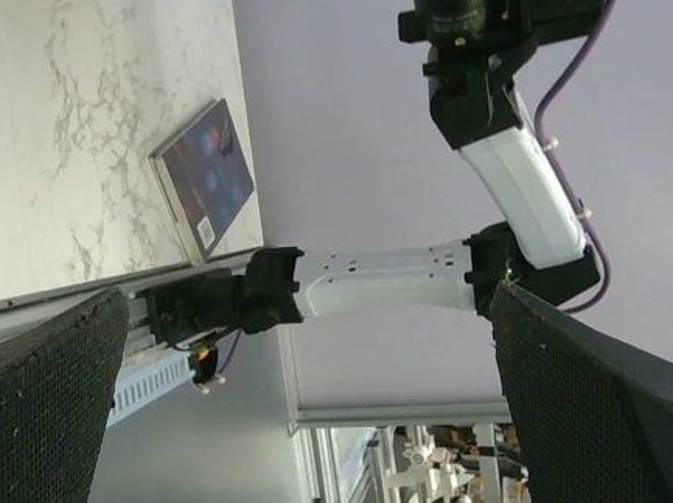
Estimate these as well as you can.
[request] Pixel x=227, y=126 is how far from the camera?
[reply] 870 mm
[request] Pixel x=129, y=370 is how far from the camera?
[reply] 615 mm
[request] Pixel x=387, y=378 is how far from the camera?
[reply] 1009 mm
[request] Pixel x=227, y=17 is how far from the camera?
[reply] 947 mm
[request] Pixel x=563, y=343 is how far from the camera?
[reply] 109 mm
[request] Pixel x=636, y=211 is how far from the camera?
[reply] 881 mm
